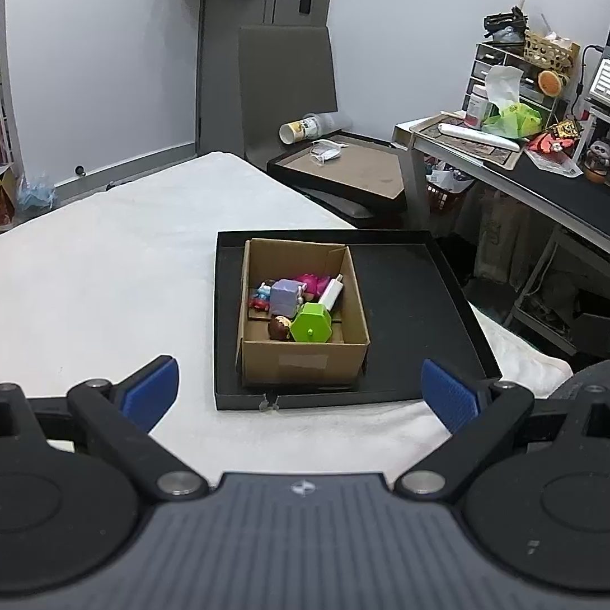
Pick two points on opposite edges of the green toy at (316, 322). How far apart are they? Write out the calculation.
Physical size ≈ 4.9 cm
Endpoints: (292, 322), (331, 322)
Size in the image = 331 - 292 = 39 px
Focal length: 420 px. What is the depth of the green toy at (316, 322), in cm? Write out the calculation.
Distance = focal length × physical size / size in the image = 420 × 4.9 / 39 = 52.8 cm
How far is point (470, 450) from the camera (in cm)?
6.7
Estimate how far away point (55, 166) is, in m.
1.503
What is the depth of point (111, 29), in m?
1.363
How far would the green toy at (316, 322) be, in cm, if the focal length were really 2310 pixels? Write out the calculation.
Distance = focal length × physical size / size in the image = 2310 × 4.9 / 39 = 290.2 cm
